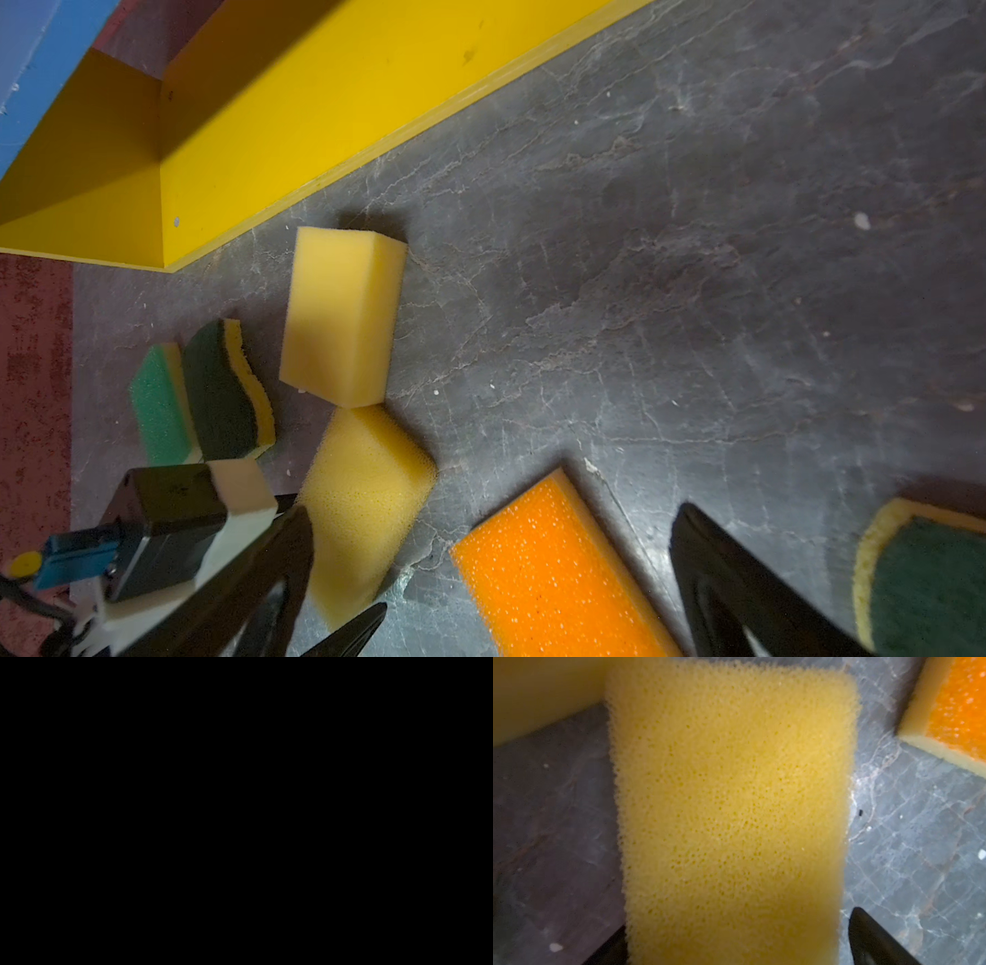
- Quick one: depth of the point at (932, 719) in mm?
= 76
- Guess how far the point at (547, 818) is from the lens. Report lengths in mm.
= 91
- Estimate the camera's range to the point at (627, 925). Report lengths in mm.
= 78
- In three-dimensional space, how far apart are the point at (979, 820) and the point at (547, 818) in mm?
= 185
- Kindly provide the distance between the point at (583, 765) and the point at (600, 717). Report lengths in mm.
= 18
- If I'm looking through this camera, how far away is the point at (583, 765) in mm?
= 87
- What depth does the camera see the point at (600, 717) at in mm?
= 83
